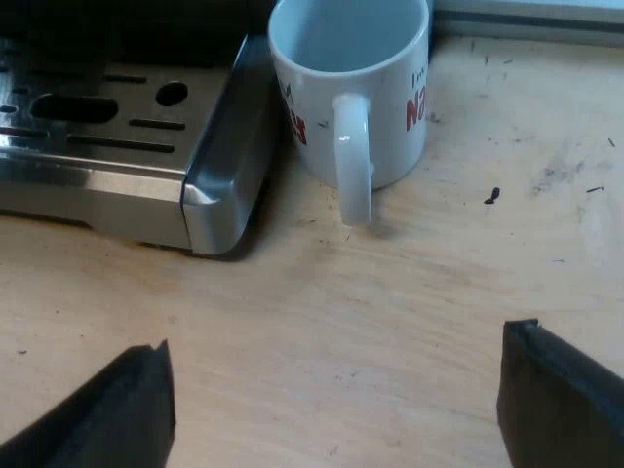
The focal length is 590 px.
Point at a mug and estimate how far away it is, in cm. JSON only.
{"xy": [351, 97], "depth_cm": 29.3}
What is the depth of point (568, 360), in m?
0.09
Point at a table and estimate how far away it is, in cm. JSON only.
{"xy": [292, 302], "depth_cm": 33.0}
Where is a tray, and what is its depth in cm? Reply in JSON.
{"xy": [117, 146], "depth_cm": 33.3}
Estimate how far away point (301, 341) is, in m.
0.32
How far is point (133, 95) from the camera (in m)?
0.35
